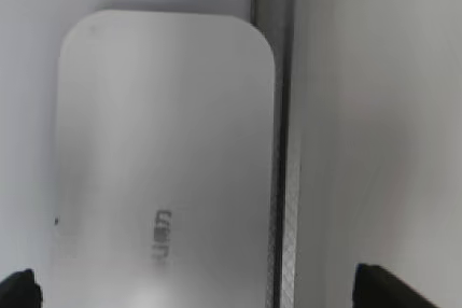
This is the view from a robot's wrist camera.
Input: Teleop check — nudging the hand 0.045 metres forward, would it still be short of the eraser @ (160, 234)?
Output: nope
